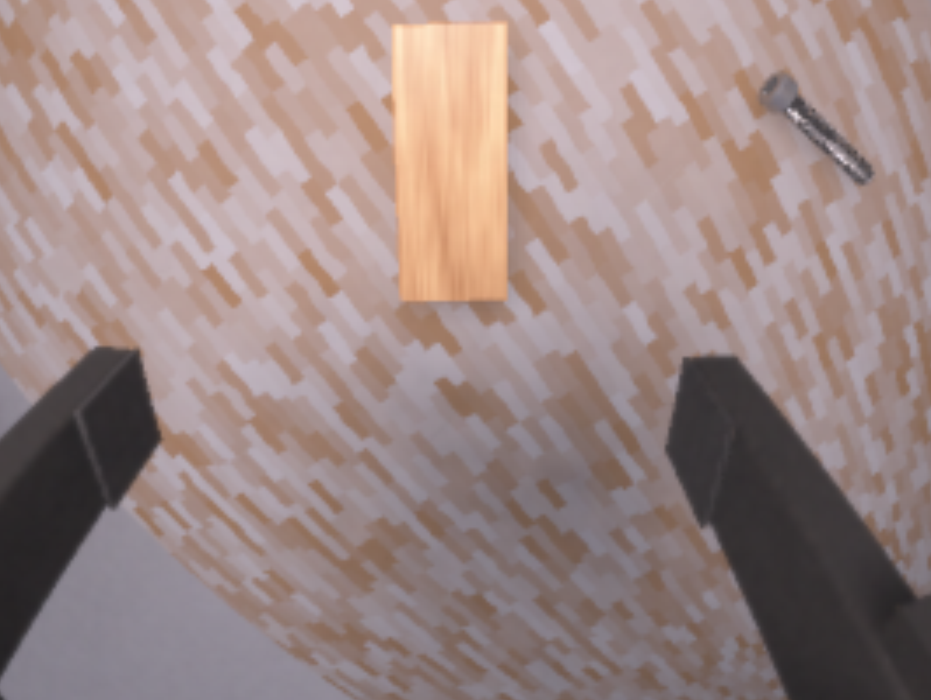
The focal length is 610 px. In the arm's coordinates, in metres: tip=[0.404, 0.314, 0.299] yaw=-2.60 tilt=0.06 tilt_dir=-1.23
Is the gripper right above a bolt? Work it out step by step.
Bolt: at (813, 124)
Going straight down, the gripper lands at: (435, 197)
Error right in the picture ≈ 0.219 m
Error up in the picture ≈ 0.047 m
Picture right, in the arm's axes = (cos(yaw), sin(yaw)) = (cos(-2.60), sin(-2.60)) = (-0.857, -0.516)
Picture up, in the arm's axes = (-sin(yaw), cos(yaw)) = (0.516, -0.857)
Move = error right × picture right + error up × picture up = 0.219 × (-0.857, -0.516) + 0.047 × (0.516, -0.857) = (-0.163, -0.153) m
Target = tip + move = (0.404, 0.314) + (-0.163, -0.153) = (0.241, 0.161) m
Distance to move = √((-0.163)² + (-0.153)²) = 0.224 m
Lined up (within 0.02 m)? 0.224 ≥ 0.02, so no
